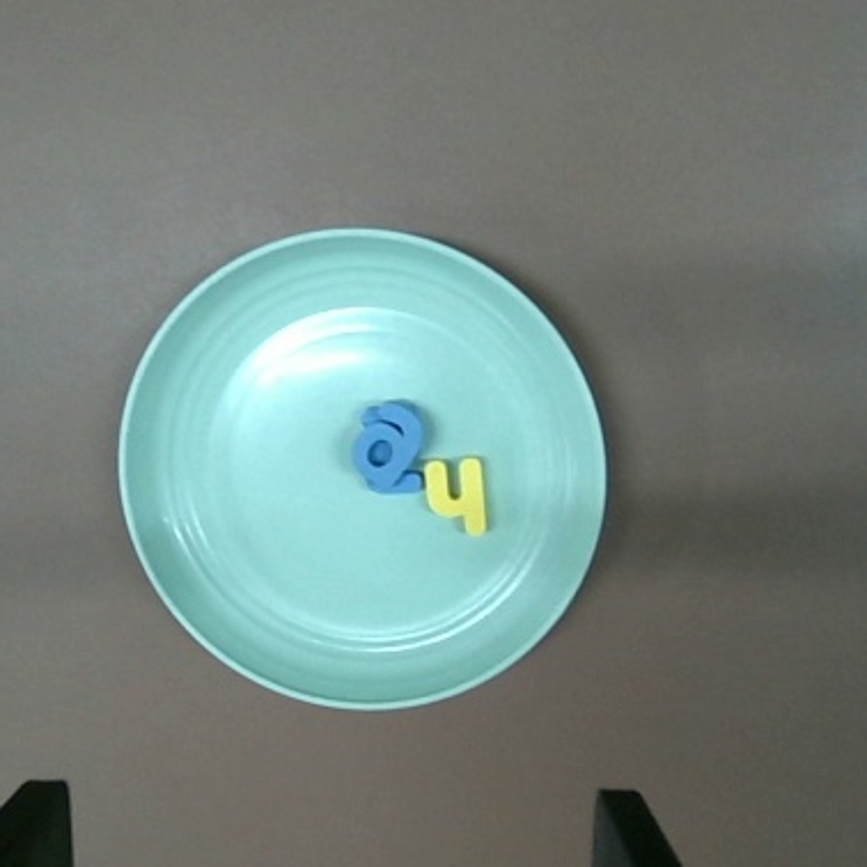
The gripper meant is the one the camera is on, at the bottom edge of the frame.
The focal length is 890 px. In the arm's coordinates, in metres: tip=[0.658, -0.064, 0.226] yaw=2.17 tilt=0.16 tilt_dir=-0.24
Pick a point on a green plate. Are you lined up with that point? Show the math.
Green plate: at (345, 595)
Going straight down, the gripper lands at: (429, 539)
Error right in the picture ≈ -0.038 m
Error up in the picture ≈ -0.025 m
Picture right, in the arm's axes = (cos(yaw), sin(yaw)) = (cos(2.17), sin(2.17)) = (-0.564, 0.826)
Picture up, in the arm's axes = (-sin(yaw), cos(yaw)) = (-0.826, -0.564)
Move = error right × picture right + error up × picture up = -0.038 × (-0.564, 0.826) + (-0.025) × (-0.826, -0.564) = (0.042, -0.017) m
New position = tip + move = (0.658, -0.064) + (0.042, -0.017) = (0.700, -0.081) m
Length of the move = √(0.042² + (-0.017)²) = 0.045 m
Lined up (within 0.02 m)? 0.045 ≥ 0.02, so no
